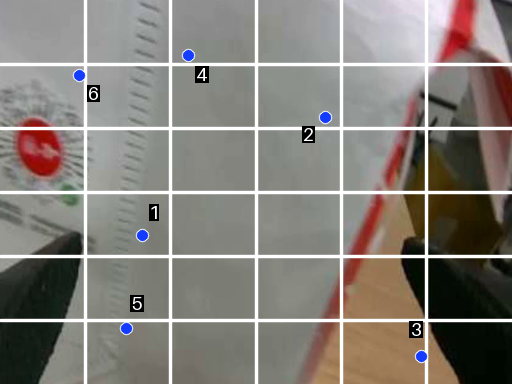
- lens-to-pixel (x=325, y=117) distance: 12.3 centimeters
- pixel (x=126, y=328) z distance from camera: 19.2 centimeters
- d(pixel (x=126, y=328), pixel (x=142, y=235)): 5.1 centimeters
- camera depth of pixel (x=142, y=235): 16.4 centimeters
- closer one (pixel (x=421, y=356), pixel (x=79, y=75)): pixel (x=79, y=75)
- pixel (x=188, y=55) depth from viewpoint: 12.9 centimeters
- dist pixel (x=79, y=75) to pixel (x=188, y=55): 4.6 centimeters
